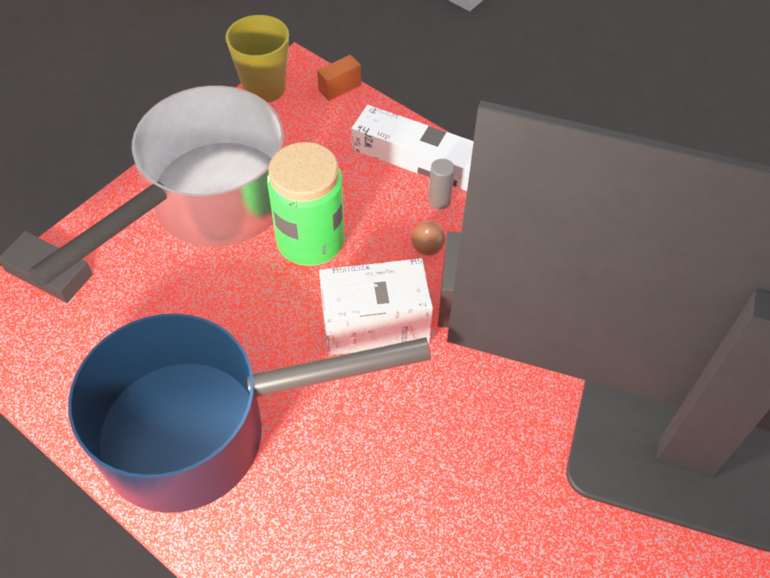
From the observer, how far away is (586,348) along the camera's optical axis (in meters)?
0.794

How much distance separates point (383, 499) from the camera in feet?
2.803

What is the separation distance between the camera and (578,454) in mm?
872

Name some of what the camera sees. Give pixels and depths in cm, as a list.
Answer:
- cup [256,41]: 114.5 cm
- box [410,144]: 106.5 cm

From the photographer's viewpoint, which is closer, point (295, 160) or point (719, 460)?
point (719, 460)

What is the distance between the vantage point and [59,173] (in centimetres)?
211.1

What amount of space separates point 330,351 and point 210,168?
0.306 metres

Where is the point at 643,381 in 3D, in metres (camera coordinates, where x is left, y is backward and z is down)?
(-0.238, -0.808, 0.086)

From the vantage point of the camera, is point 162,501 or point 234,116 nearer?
point 162,501

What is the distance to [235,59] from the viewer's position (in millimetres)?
1096

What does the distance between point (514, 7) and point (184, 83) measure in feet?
3.098

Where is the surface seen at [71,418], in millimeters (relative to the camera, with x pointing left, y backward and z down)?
(285, -795, 118)

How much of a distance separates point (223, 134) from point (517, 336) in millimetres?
493

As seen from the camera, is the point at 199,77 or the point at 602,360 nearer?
the point at 602,360

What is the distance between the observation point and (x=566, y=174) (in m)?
0.624

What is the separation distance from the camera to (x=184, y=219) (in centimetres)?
98.4

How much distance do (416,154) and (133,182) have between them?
34.9 cm

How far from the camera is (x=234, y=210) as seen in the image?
0.975 m
